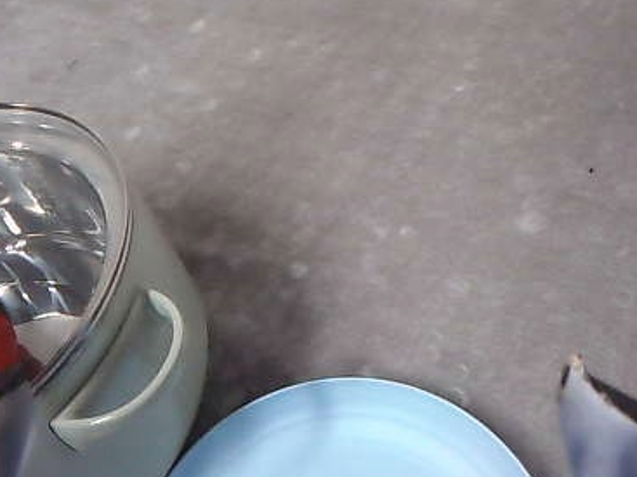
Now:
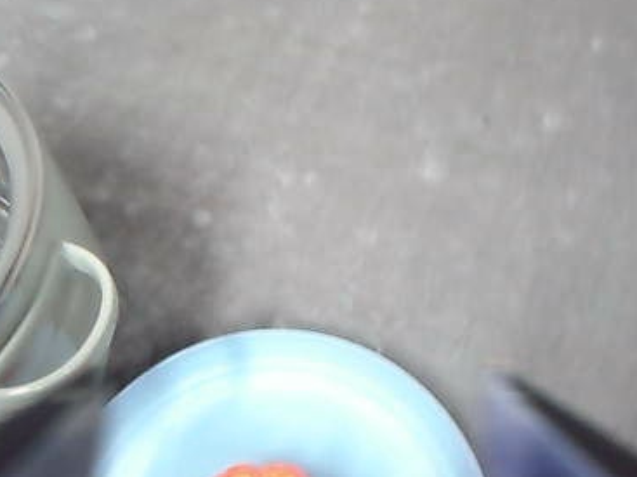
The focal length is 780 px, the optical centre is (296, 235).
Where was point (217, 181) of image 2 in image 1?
[315, 235]
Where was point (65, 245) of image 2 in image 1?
[147, 289]
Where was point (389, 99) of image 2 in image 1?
[490, 153]
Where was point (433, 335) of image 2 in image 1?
[522, 389]
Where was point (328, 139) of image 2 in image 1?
[426, 193]
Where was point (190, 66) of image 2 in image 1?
[298, 129]
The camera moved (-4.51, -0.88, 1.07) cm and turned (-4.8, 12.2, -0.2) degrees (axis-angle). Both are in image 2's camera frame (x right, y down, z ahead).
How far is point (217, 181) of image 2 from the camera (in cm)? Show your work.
Same point in image 1: (315, 235)
Lens distortion: small
Without the rotation = (315, 235) rotated by (4.8, -12.2, 0.2) degrees = (147, 168)
Shift in x = 147 − 217 = -70 px
Pixels from centre = 147 − 296 = -149 px
Depth = (focal length × move right − pixels from centre × move ahead) / shift = (780 × (-4.51) − (-149) × 1.07) / (-70) = (-3517.8 − (-159.43)) / (-70) = -3358.37 / (-70) = 48.0 cm
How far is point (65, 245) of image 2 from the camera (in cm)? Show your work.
Same point in image 1: (147, 289)
Lens distortion: small
Without the rotation = (147, 289) rotated by (4.8, -12.2, 0.2) degrees = (-35, 224)
Shift in x = -35 − 65 = -100 px
Pixels from centre = -35 − 296 = -331 px
Depth = (focal length × move right − pixels from centre × move ahead) / shift = (780 × (-4.51) − (-331) × 1.07) / (-100) = (-3517.8 − (-354.17)) / (-100) = -3163.63 / (-100) = 31.6 cm
